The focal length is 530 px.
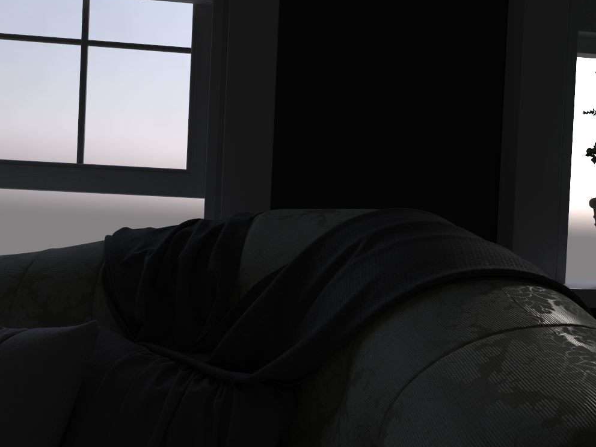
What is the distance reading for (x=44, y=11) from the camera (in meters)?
1.98

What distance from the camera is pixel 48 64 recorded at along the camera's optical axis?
77.8 inches

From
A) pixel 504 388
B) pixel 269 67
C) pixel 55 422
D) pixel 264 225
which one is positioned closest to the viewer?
pixel 504 388

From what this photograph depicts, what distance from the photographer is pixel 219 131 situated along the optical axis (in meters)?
1.98

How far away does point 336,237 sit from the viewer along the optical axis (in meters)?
1.09

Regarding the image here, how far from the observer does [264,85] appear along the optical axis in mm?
1945

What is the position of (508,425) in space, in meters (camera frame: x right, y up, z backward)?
(0.19, -0.19, -0.49)

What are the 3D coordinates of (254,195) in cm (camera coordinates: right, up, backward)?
(-16, 10, -194)

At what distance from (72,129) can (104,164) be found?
0.17 meters

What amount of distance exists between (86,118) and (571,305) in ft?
5.85

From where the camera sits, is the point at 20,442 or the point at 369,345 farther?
the point at 20,442

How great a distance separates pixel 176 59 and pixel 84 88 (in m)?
0.35

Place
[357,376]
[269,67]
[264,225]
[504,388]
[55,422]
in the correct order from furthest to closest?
[269,67] → [264,225] → [55,422] → [357,376] → [504,388]

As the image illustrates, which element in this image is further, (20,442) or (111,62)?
(111,62)

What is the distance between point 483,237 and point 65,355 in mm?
1677

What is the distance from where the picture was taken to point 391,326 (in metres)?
0.79

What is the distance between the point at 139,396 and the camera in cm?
102

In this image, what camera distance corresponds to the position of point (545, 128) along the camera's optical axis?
2.05m

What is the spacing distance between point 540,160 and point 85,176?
171 centimetres

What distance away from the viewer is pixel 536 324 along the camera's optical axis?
0.66 m

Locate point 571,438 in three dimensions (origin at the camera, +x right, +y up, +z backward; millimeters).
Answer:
(229, -180, -442)

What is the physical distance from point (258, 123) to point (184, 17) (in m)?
0.51

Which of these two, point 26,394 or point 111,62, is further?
point 111,62
